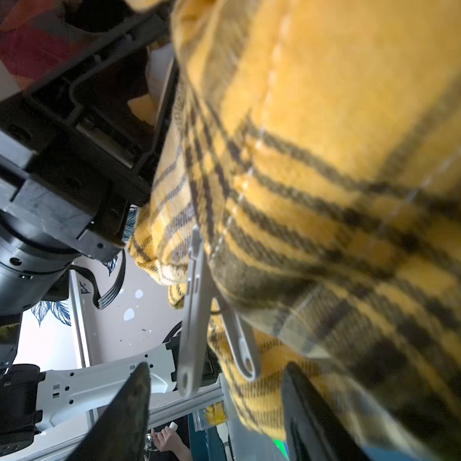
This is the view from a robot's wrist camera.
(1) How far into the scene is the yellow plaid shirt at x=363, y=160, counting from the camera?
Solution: 4.1 centimeters
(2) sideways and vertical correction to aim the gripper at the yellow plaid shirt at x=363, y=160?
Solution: Right by 2.3 centimeters; up by 7.9 centimeters
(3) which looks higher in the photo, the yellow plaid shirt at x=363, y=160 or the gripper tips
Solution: The yellow plaid shirt at x=363, y=160
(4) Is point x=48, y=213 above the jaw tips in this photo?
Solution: Yes
